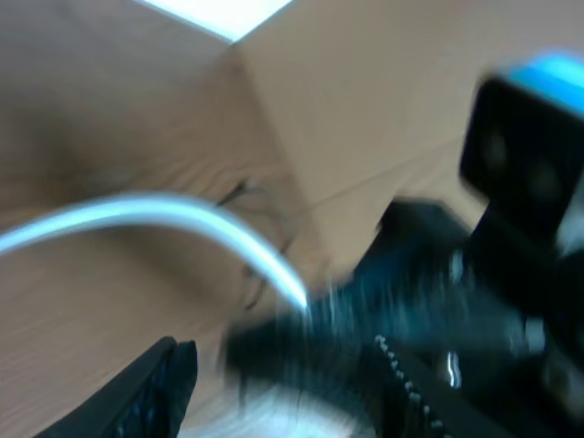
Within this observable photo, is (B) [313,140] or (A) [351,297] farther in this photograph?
(B) [313,140]

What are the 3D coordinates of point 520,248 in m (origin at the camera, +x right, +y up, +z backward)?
(0.078, -0.010, -0.137)

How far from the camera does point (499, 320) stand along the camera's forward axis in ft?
0.383

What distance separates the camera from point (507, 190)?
12.2 cm

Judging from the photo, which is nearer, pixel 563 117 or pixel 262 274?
pixel 563 117

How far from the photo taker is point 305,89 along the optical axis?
2.811 feet

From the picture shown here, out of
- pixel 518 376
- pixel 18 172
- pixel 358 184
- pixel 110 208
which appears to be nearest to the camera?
pixel 518 376

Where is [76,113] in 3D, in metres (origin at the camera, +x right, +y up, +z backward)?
(-0.242, 0.118, -0.433)

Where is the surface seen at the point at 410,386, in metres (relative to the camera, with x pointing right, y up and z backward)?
(0.020, -0.029, -0.068)

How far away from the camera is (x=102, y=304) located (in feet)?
1.231

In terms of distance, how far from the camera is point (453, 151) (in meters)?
0.775

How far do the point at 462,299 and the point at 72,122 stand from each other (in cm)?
44.4

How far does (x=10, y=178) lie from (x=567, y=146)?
0.403 m

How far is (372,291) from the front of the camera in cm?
11.6

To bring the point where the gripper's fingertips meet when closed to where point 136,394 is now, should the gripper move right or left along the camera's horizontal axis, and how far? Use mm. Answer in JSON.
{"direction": "left", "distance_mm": 21}

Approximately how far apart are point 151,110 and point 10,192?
0.843ft

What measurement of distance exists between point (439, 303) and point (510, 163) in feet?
0.151

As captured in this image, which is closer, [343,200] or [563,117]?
[563,117]

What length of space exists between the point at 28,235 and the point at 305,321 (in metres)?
0.331

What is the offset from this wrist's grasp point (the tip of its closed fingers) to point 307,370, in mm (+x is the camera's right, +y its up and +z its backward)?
(8, -7, -12)

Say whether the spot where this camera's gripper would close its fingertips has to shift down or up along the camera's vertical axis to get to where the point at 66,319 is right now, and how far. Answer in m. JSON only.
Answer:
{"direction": "down", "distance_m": 0.054}

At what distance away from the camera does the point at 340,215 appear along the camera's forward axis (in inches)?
34.60

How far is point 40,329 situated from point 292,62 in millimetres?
720

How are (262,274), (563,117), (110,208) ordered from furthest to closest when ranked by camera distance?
(262,274) > (110,208) > (563,117)

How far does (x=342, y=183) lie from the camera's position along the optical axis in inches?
34.02

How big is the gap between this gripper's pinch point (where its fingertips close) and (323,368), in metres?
0.018

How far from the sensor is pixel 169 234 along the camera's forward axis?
49.1 cm
